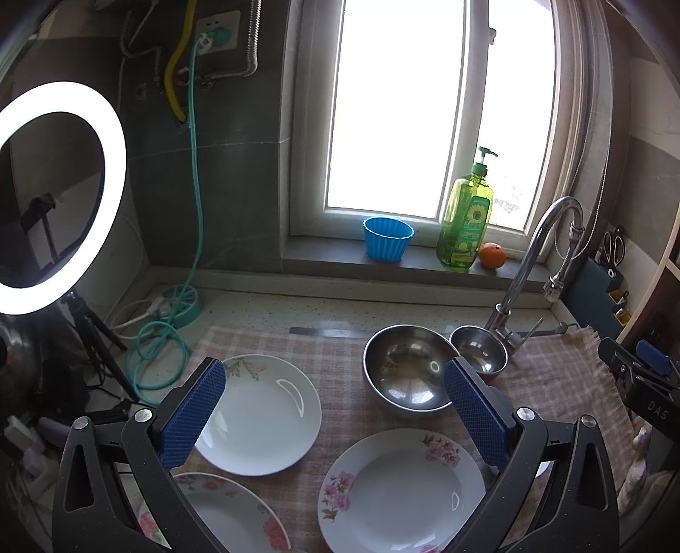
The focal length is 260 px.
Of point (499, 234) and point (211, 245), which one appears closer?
point (211, 245)

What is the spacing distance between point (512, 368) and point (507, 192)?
0.508m

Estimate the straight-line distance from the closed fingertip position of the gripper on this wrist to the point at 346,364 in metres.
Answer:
0.289

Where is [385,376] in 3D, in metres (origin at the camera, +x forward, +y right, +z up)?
(0.341, 0.070, -0.130)

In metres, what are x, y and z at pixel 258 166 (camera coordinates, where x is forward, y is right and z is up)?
(0.426, -0.139, 0.210)

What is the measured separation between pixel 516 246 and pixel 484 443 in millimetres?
818

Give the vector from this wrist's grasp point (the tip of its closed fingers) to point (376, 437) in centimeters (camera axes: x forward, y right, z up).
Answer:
(14.9, 5.2, -15.6)

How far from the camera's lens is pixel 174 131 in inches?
14.51

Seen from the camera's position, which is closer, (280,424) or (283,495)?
(283,495)

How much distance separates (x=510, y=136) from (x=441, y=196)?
0.944ft

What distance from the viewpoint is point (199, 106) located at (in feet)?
1.140

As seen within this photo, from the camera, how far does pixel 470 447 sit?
279 mm

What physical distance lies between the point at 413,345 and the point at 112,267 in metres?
0.605

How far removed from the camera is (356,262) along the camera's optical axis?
1.818 ft

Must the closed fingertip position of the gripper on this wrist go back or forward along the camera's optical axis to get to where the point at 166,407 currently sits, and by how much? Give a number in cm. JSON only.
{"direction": "back", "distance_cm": 6.2}

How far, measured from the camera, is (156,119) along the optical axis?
13.64 inches

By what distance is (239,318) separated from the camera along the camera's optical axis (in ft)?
1.661

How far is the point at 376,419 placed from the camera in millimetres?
324

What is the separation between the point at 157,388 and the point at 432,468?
0.436m

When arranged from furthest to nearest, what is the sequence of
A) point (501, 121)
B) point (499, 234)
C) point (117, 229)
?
1. point (499, 234)
2. point (501, 121)
3. point (117, 229)

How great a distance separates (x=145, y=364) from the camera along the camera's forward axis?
1.233 feet

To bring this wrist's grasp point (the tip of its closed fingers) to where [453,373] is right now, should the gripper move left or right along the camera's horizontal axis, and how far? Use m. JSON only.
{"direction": "right", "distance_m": 0.051}

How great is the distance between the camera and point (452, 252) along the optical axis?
0.543 meters

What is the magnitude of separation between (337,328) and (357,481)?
30.8 cm

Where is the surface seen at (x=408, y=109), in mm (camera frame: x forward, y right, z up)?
(481, 165, 390)

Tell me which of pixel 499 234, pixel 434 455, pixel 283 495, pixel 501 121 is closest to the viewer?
pixel 283 495

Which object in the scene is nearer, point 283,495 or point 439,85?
point 283,495
